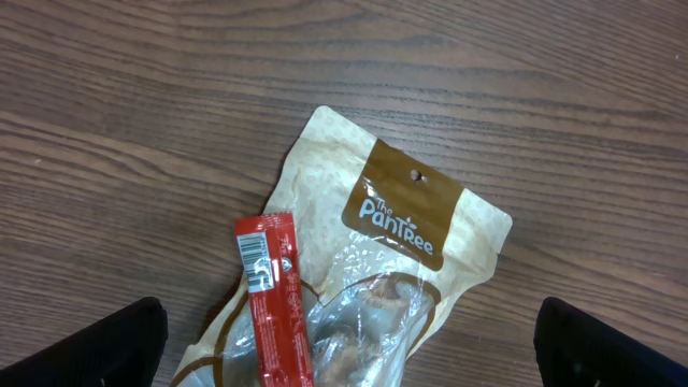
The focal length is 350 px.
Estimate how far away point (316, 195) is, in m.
0.203
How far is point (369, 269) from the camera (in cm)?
20.5
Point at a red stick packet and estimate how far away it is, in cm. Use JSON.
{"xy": [266, 232], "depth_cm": 19.9}
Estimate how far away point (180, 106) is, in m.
0.212
